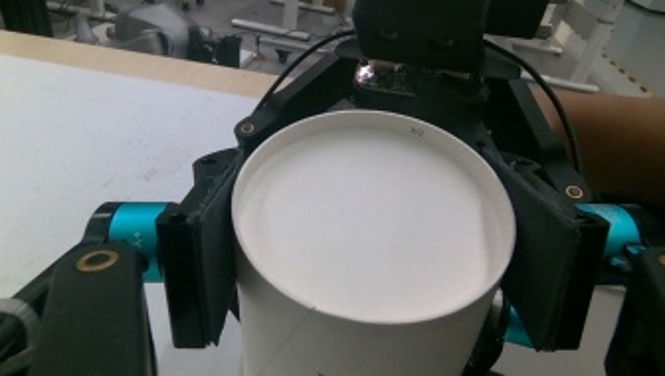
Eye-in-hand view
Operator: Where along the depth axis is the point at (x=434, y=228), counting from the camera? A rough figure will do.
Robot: 3 inches
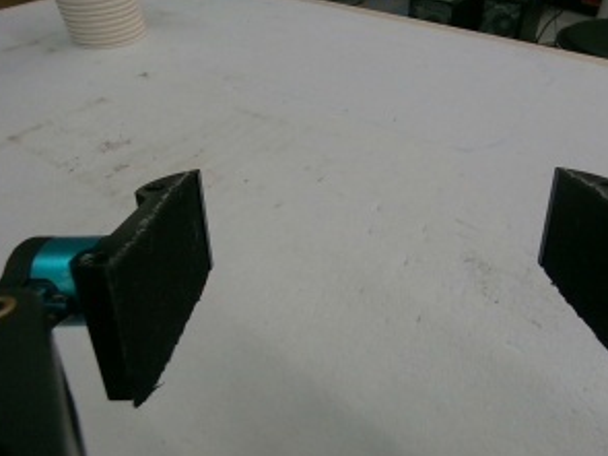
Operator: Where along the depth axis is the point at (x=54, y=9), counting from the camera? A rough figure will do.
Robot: 22 inches
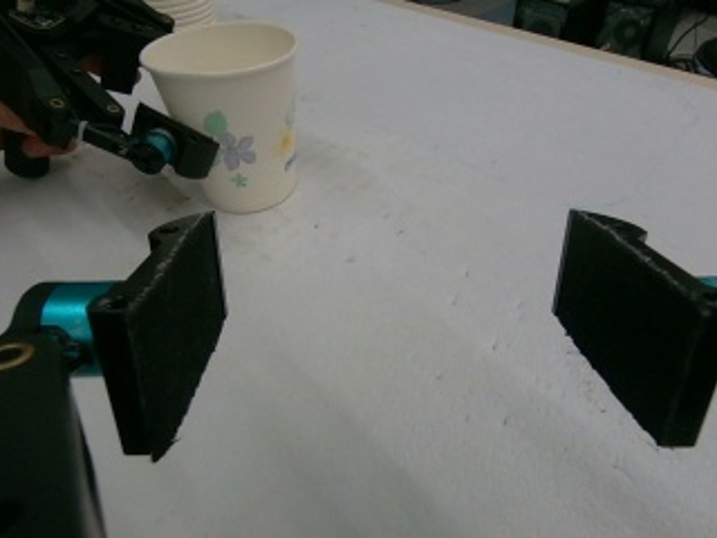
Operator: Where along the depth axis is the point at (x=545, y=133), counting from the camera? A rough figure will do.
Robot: 13 inches
